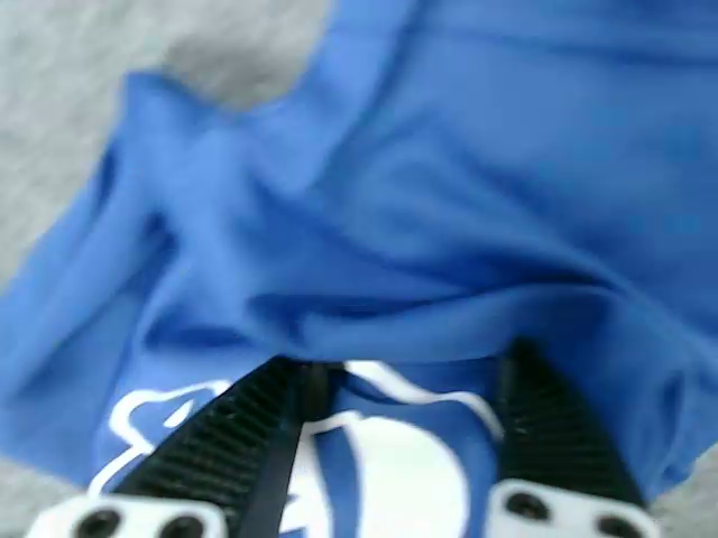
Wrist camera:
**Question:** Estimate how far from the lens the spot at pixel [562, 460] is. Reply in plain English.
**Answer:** Seen from the camera, the spot at pixel [562, 460] lies at a depth of 84 mm.

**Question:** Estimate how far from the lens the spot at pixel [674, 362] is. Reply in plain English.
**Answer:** Seen from the camera, the spot at pixel [674, 362] lies at a depth of 114 mm.

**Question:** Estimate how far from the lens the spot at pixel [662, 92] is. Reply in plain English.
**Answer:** Seen from the camera, the spot at pixel [662, 92] lies at a depth of 101 mm.

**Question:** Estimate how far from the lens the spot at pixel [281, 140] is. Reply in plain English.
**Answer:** Seen from the camera, the spot at pixel [281, 140] lies at a depth of 104 mm.

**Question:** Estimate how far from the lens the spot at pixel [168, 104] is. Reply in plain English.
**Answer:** Seen from the camera, the spot at pixel [168, 104] lies at a depth of 104 mm.

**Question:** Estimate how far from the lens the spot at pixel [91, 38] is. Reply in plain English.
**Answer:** Seen from the camera, the spot at pixel [91, 38] lies at a depth of 103 mm.

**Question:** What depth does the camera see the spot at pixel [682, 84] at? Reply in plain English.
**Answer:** The spot at pixel [682, 84] lies at roughly 100 mm from the camera.

